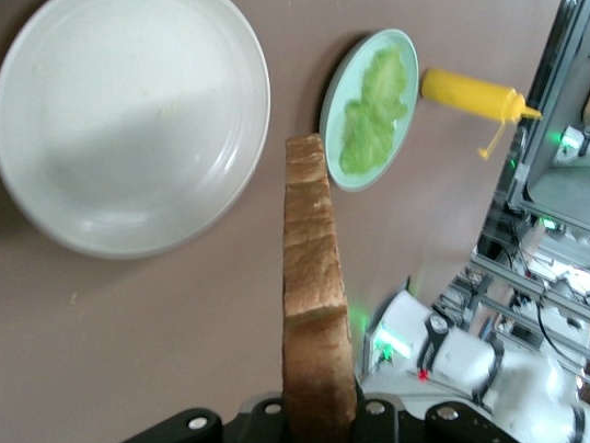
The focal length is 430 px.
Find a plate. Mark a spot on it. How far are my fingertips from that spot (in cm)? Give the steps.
Where the fingertips would meet: at (324, 374), depth ≈ 16.4 cm
Plate: at (345, 83), depth ≈ 48.3 cm
Ahead = object depth - fingertip depth = 48.3 - 16.4 = 31.9 cm
Right of the fingertips ≈ 0.4 cm
Down from the fingertips ≈ -21.1 cm
Distance = √(ahead² + right² + down²) = √(31.9² + 0.4² + (-21.1)²) = 38.2 cm
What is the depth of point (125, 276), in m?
0.355
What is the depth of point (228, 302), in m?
0.487
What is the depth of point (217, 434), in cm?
11.1
